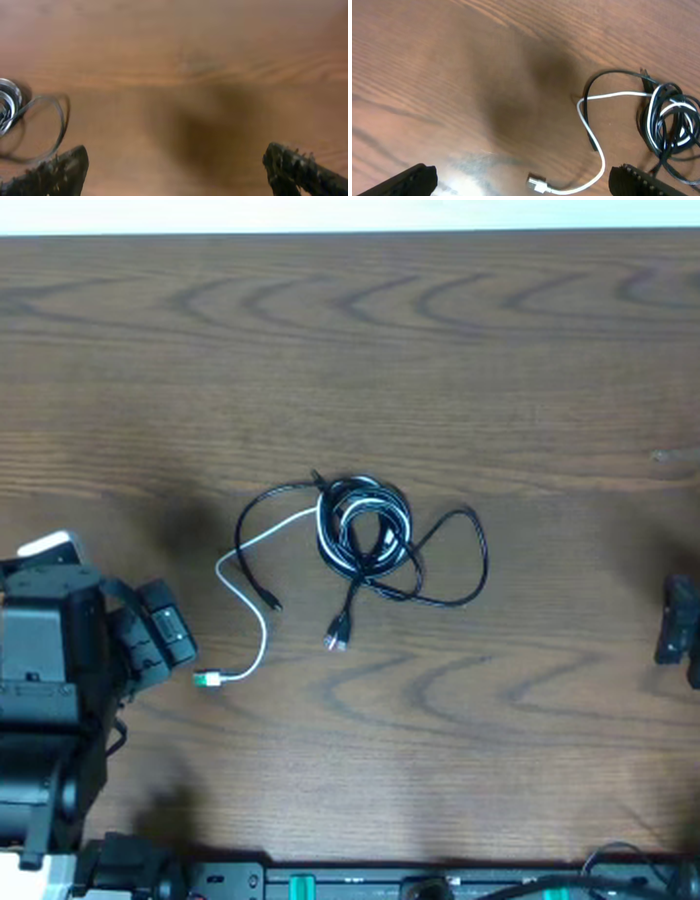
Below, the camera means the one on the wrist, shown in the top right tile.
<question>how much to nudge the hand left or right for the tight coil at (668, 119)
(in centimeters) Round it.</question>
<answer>It's 24 cm to the right.</answer>
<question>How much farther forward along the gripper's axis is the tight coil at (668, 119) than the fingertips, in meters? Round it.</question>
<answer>Something like 0.20 m.</answer>
